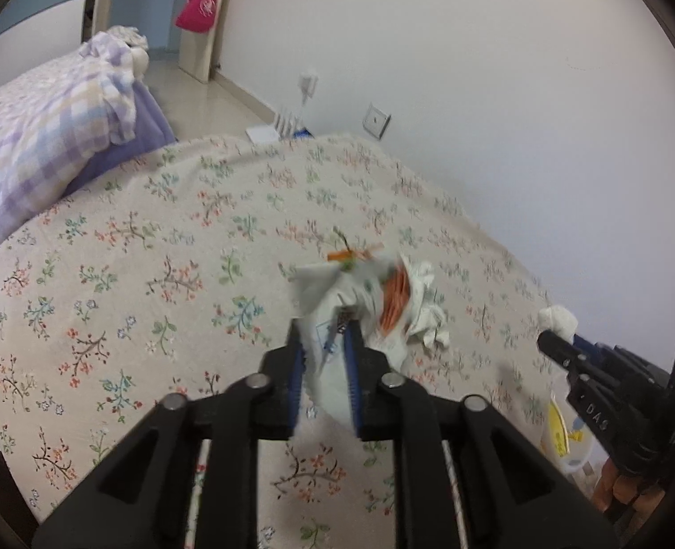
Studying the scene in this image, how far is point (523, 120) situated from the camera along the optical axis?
438mm

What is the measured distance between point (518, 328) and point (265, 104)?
1382 mm

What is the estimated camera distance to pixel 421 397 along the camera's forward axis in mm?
69

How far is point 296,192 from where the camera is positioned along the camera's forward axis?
34.8 centimetres

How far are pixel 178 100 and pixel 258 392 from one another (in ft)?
5.945

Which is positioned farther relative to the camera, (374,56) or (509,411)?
(374,56)

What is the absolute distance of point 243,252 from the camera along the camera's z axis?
26.0cm

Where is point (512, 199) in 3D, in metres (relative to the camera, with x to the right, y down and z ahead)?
(0.420, -0.171, 0.539)

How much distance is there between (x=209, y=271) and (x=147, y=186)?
0.492 ft

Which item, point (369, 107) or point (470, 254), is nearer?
point (470, 254)

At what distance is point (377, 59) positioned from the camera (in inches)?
25.27

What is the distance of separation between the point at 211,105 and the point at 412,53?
120.8 centimetres

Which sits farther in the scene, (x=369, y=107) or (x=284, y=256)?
(x=369, y=107)

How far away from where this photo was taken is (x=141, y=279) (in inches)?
8.05

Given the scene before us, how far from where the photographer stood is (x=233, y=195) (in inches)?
11.93

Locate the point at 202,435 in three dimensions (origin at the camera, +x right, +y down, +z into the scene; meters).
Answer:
(-0.039, 0.048, 0.063)

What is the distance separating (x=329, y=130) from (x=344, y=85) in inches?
7.31

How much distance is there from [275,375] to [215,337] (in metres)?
0.146

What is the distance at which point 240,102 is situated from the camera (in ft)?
4.278

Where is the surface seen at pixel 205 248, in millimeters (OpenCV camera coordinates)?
(-130, -24, 248)

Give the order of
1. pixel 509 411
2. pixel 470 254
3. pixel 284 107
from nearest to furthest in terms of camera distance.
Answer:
pixel 509 411 < pixel 470 254 < pixel 284 107

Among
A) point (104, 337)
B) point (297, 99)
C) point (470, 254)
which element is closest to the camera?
point (104, 337)

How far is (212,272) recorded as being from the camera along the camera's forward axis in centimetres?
23.5
